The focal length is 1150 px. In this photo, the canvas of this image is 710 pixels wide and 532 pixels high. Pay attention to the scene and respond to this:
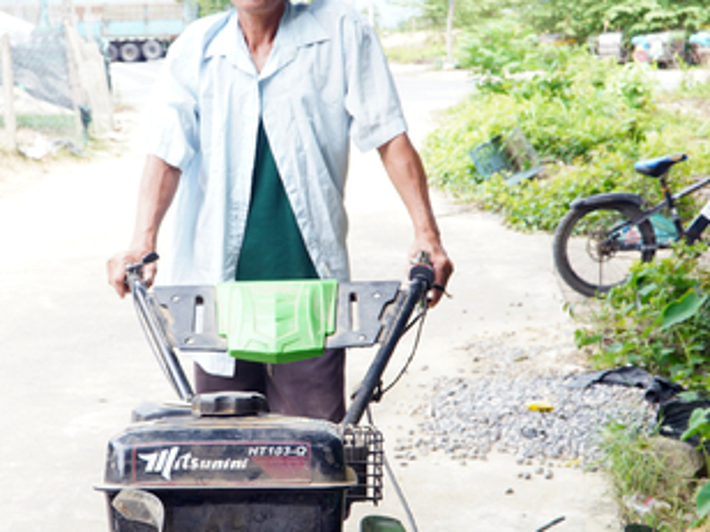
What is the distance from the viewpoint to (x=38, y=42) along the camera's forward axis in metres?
16.1

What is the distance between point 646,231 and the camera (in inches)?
312

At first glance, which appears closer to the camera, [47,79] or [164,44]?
[47,79]

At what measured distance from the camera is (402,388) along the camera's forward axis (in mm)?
5497

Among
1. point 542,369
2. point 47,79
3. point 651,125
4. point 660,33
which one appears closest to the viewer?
point 542,369

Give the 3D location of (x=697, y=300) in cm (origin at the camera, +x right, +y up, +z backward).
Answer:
(122, -13, -428)

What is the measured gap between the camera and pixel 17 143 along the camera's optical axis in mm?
14168

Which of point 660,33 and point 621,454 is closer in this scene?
point 621,454

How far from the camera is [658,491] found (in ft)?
13.6

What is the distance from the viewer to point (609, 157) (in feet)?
35.3

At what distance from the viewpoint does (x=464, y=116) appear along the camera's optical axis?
1490cm

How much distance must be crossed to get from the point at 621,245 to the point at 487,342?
201 cm

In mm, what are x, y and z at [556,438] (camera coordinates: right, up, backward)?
(806, -698, -4720)

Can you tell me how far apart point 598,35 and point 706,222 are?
2276 cm

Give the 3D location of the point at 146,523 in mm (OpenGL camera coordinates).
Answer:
(-326, -404, -1770)

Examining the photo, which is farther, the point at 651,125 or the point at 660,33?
the point at 660,33

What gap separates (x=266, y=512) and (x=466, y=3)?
38.4 meters

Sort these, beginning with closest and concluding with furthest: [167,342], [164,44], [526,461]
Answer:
1. [167,342]
2. [526,461]
3. [164,44]

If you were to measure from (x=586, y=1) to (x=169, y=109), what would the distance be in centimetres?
2835

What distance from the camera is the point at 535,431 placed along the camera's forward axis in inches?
189

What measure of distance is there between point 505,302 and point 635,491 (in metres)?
3.10

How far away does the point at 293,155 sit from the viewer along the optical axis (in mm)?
2912

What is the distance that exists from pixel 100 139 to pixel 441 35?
2767cm
